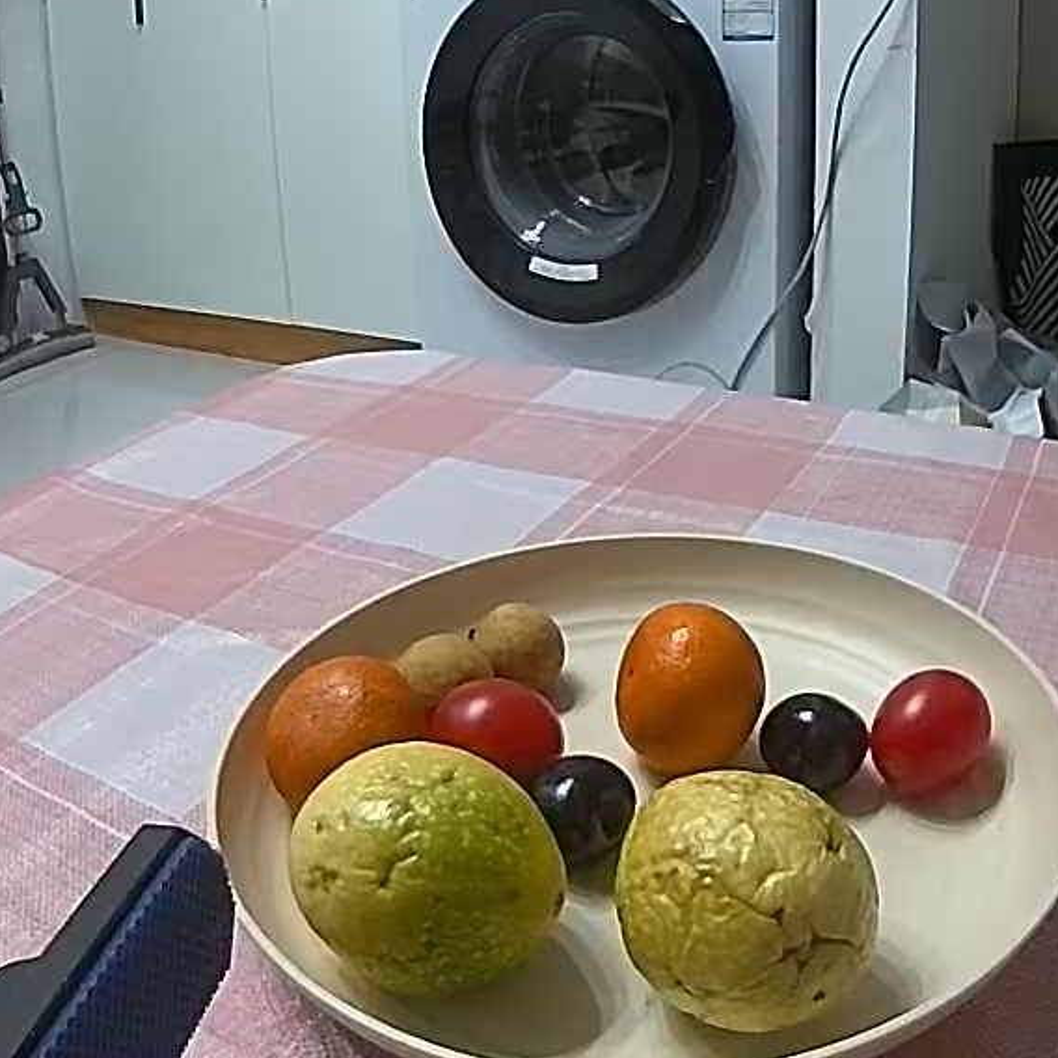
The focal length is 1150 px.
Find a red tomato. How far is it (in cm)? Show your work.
Position in the image: (932, 732)
Edges: (876, 760), (986, 705)
Apparent size = √((986 - 876)² + (760 - 705)²) = 123 px
Physical size ≈ 2.9 cm
Depth = focal length × physical size / apparent size = 1150 × 2.9 / 123 = 27.1 cm
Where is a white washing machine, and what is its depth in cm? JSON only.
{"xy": [602, 17], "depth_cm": 135.4}
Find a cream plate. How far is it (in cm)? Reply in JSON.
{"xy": [975, 874], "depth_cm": 23.8}
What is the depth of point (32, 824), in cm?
26.1
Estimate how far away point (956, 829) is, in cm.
25.3
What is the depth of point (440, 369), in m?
0.591
